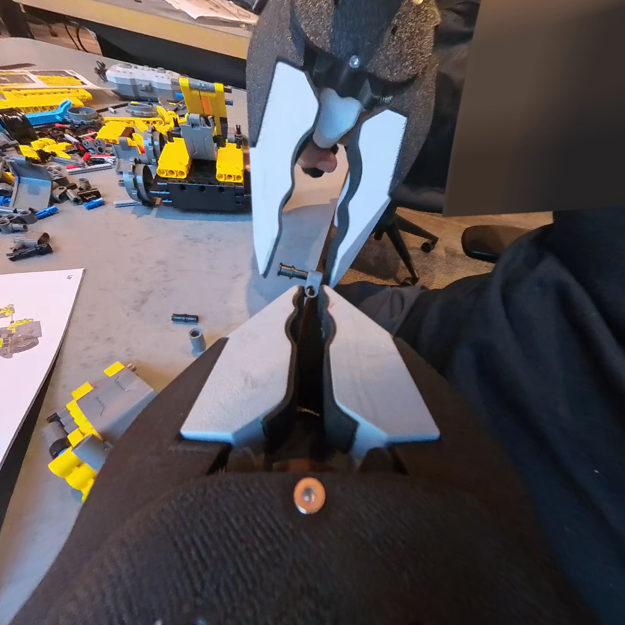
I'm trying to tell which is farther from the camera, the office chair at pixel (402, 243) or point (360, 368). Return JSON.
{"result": "office chair at pixel (402, 243)"}
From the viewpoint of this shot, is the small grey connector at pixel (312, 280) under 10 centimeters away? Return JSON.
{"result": false}
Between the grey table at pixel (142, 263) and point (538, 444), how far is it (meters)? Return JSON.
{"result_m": 0.271}
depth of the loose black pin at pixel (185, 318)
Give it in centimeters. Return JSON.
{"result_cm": 17.4}
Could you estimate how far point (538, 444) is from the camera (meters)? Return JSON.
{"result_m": 0.121}
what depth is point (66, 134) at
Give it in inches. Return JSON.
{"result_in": 11.8}
